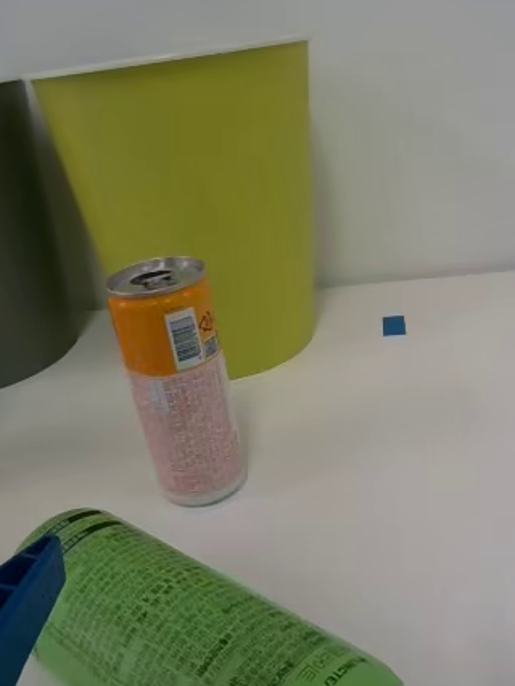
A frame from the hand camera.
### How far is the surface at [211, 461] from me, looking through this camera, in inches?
Estimated at 13.7 inches.

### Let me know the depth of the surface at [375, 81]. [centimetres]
Approximately 54.8 centimetres.

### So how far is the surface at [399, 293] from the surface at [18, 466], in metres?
It comes to 0.361 metres.

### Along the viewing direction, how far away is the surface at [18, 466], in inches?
16.8 inches from the camera.

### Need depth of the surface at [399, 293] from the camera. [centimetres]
59.3 centimetres from the camera.

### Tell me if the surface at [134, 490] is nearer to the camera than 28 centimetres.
no

